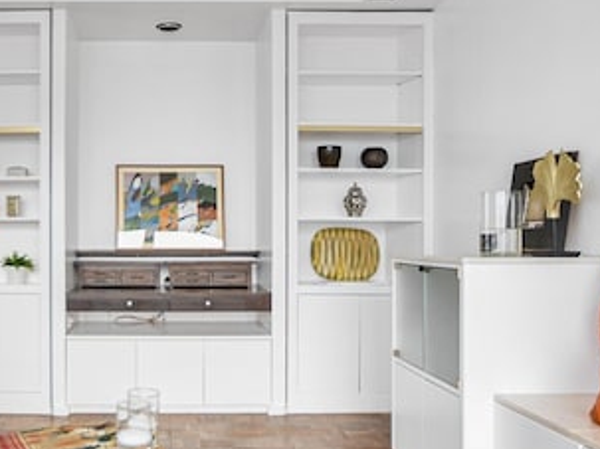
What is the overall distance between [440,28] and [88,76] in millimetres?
2356

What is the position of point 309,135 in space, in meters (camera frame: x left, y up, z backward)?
(-0.06, 0.59, -5.28)

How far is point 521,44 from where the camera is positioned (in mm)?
3721

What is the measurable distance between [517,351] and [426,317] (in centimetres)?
55

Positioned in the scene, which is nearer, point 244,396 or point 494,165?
point 494,165

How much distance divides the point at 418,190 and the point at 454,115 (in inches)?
24.5

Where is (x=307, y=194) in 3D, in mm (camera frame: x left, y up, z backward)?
(-46, 200, -5348)

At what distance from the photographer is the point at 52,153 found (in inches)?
187

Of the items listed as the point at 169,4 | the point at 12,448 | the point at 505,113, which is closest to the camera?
the point at 12,448

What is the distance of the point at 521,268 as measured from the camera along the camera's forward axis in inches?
114

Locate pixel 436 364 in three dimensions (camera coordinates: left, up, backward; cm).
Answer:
(-54, -56, -322)

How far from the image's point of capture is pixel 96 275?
16.9 ft

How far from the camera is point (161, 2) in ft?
14.9

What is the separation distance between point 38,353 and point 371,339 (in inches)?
80.3

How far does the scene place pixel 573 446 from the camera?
91.7 inches

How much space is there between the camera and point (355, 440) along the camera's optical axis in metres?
4.30

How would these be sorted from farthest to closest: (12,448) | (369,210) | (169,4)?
(369,210), (169,4), (12,448)

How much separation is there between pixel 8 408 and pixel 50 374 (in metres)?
0.32

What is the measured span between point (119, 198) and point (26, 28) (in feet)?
4.13

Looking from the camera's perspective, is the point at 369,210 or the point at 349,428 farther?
the point at 369,210

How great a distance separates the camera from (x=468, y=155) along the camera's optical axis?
439 cm

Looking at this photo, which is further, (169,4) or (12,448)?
(169,4)

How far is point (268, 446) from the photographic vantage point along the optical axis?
4.14 meters
